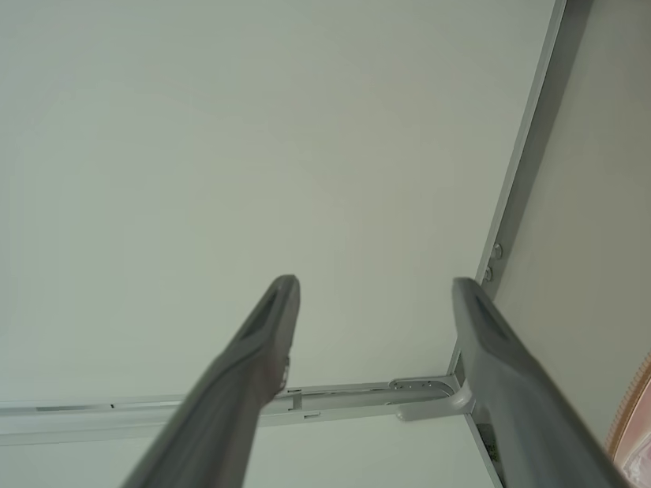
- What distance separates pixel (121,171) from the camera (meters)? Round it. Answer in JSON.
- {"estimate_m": 0.71}
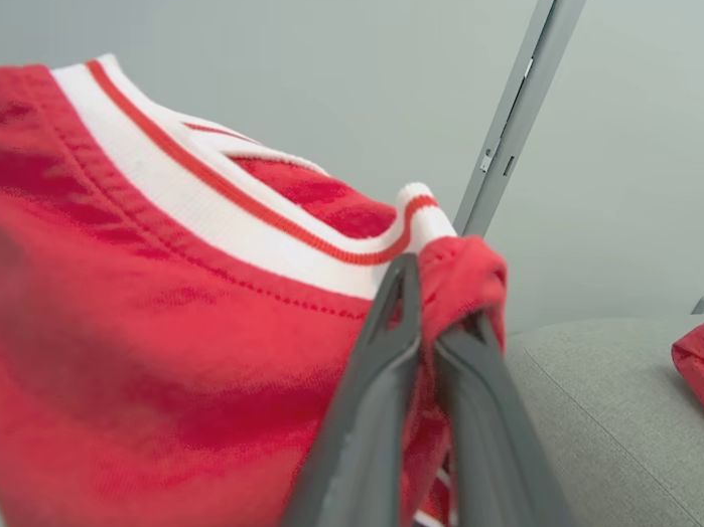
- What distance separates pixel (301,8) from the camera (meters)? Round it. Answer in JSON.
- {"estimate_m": 0.59}
